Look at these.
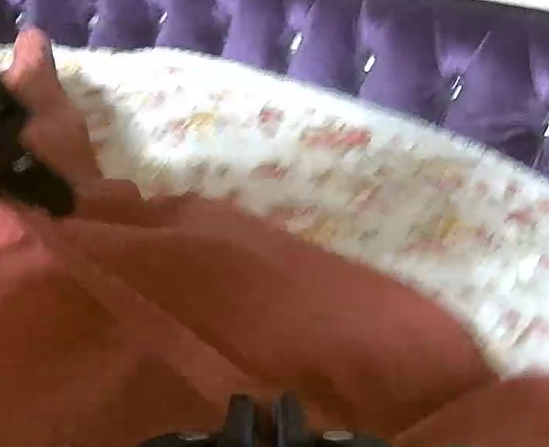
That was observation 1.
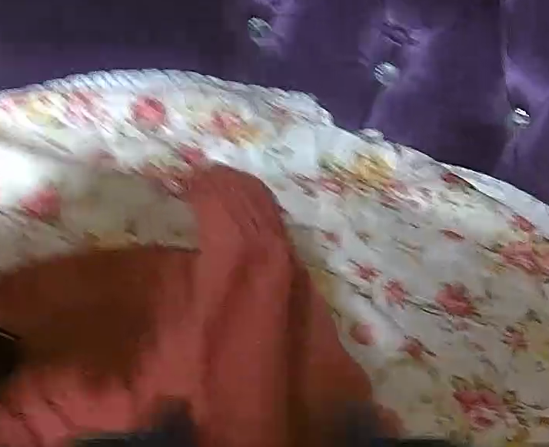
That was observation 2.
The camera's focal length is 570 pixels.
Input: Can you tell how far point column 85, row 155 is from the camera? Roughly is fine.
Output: 32 centimetres.
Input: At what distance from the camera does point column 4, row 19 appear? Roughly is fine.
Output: 34 centimetres.
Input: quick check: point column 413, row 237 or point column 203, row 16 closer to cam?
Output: Point column 413, row 237.
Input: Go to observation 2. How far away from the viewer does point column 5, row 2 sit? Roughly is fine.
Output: 34 centimetres.
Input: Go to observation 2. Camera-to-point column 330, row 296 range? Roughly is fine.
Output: 27 centimetres.
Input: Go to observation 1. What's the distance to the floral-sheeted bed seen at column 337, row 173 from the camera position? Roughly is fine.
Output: 44 centimetres.
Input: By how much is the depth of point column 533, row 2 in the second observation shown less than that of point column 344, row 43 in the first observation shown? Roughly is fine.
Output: 21 centimetres.
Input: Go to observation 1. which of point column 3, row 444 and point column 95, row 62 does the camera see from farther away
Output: Point column 95, row 62.
